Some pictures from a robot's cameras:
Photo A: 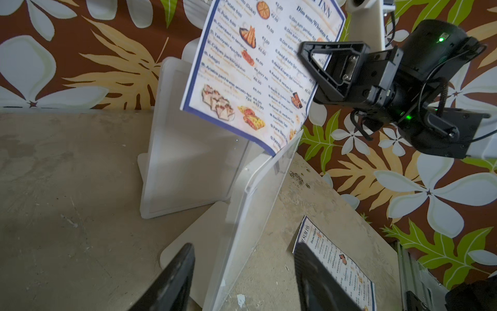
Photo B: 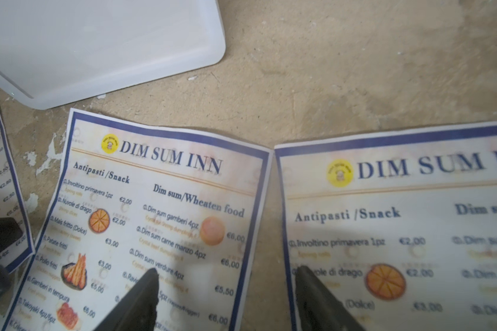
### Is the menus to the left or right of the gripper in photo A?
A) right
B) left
A

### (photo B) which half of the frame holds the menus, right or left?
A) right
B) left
B

